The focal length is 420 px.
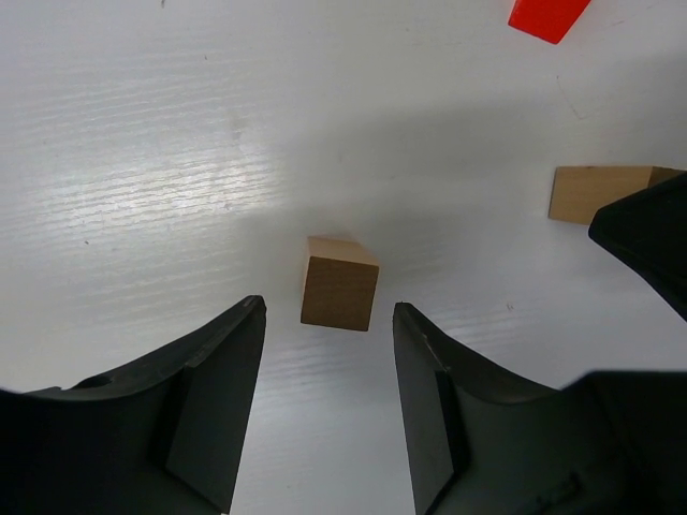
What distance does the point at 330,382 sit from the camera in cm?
20.4

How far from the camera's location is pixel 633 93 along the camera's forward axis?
7.59 inches

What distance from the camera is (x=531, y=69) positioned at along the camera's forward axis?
18.6cm

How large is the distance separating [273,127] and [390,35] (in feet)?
0.207

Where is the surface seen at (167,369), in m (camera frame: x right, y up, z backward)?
(-0.035, -0.022, -0.084)

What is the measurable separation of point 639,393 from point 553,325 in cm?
19.6

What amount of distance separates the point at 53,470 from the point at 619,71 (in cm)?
24.1

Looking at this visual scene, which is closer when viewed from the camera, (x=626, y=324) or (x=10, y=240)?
(x=10, y=240)

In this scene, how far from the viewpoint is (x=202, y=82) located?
0.174 m

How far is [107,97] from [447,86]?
0.143 metres

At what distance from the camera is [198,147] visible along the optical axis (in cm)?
17.9

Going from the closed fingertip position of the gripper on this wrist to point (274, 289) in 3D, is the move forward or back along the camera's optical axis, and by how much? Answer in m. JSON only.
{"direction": "forward", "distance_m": 0.043}

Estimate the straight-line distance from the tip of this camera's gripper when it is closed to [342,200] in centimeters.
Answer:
5.9

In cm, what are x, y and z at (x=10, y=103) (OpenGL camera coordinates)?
(-13.4, 6.4, -16.8)

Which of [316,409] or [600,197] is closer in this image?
[600,197]

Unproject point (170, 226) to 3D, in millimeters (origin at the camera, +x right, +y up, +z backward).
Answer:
(-76, 15, -183)

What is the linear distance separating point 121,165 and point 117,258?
0.131ft

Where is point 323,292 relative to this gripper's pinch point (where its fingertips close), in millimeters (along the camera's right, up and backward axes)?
(-1, 6, -1)

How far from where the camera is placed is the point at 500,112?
188 mm

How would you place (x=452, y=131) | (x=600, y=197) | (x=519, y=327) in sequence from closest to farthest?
(x=600, y=197) → (x=452, y=131) → (x=519, y=327)

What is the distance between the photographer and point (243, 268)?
0.623 feet

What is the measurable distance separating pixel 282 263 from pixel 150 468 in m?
0.128

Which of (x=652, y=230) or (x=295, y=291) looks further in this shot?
(x=295, y=291)

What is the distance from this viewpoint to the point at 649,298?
21.3 cm

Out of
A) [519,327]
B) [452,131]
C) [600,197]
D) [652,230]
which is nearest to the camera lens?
[652,230]

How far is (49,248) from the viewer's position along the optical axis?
18.0 centimetres

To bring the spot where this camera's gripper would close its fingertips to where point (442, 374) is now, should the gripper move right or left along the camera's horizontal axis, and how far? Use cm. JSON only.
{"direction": "right", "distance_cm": 2.5}
